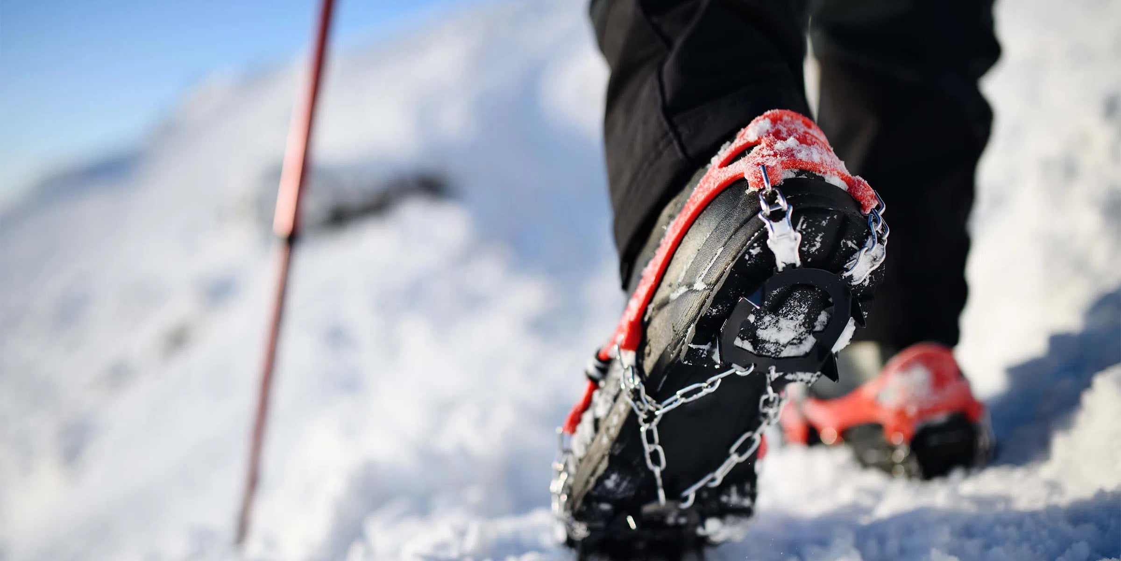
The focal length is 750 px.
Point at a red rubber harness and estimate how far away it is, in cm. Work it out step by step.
Pixel: (768, 152)
Edges: (564, 430), (815, 125)
Size in pixels = sqrt((815 - 564)^2 + (430 - 125)^2) = 395 px
Actual size ≈ 20.8 cm
Distance from the camera = focal length * actual size / size in pixels = 750 * 20.8 / 395 = 39.5 cm
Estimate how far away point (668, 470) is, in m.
0.473
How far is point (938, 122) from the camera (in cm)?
60.4
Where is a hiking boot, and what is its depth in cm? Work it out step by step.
Pixel: (897, 412)
Edges: (789, 405), (987, 421)
Size in pixels = sqrt((987 - 789)^2 + (421 - 405)^2) = 199 px
Actual size ≈ 15.5 cm
Distance from the camera = focal length * actual size / size in pixels = 750 * 15.5 / 199 = 58.4 cm
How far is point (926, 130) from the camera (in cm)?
60.4
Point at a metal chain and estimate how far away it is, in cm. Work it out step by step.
Pixel: (660, 408)
Edges: (658, 504), (733, 366)
Size in pixels = sqrt((733 - 658)^2 + (504 - 366)^2) = 157 px
Actual size ≈ 9.2 cm
Distance from the camera = focal length * actual size / size in pixels = 750 * 9.2 / 157 = 43.9 cm
